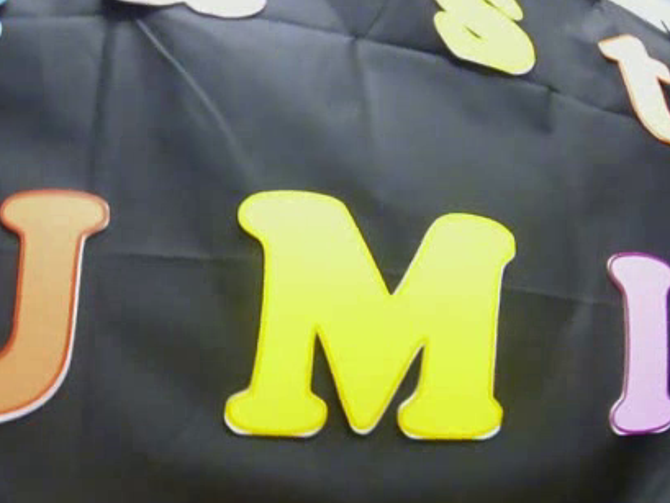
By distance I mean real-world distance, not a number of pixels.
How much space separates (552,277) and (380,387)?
302mm

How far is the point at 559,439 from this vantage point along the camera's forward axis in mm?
646

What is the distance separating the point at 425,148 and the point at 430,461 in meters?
0.425

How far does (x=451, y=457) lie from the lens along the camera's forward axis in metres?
0.588

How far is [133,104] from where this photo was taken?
57.6cm

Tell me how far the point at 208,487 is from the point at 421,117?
57.0 centimetres

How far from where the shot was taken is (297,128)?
0.614 metres

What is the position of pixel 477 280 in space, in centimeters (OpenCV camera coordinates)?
(17.7, 3.2, 63.5)

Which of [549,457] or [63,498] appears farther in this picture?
[549,457]

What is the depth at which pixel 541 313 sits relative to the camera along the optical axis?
660mm

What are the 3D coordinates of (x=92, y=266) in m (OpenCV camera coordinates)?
(-0.254, 0.012, 0.515)

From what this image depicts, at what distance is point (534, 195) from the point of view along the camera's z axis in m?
0.689

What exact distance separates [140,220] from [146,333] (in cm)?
14.1

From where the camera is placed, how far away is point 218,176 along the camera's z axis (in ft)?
1.884

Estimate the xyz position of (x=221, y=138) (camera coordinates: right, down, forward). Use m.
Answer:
(-0.120, -0.150, 0.586)

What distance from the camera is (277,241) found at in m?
0.569

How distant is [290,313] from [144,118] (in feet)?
1.000

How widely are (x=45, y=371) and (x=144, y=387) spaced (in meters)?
0.112

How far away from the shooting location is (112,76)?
0.580 metres
